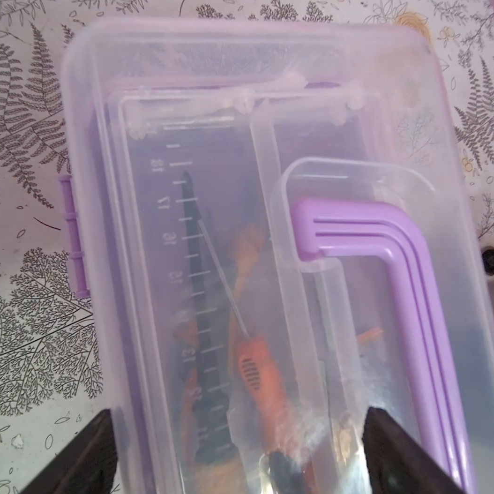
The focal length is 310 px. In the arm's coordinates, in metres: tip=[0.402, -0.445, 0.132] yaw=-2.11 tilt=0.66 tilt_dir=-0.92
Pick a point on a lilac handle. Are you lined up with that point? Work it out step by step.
Lilac handle: pixel (390, 243)
Spot straight below the gripper: (189, 352)
Offset right in the picture ≈ 0.053 m
Offset up in the picture ≈ 0.052 m
Picture right, in the arm's axes = (cos(yaw), sin(yaw)) = (cos(-2.11), sin(-2.11)) = (-0.513, -0.858)
Picture up, in the arm's axes = (-sin(yaw), cos(yaw)) = (0.858, -0.513)
Move = offset right × picture right + offset up × picture up = 0.053 × (-0.513, -0.858) + 0.052 × (0.858, -0.513) = (0.017, -0.072) m
New position = tip + move = (0.402, -0.445) + (0.017, -0.072) = (0.419, -0.517) m
Length of the move = √(0.017² + (-0.072)²) = 0.074 m
Lined up (within 0.02 m)? 0.074 ≥ 0.02, so no
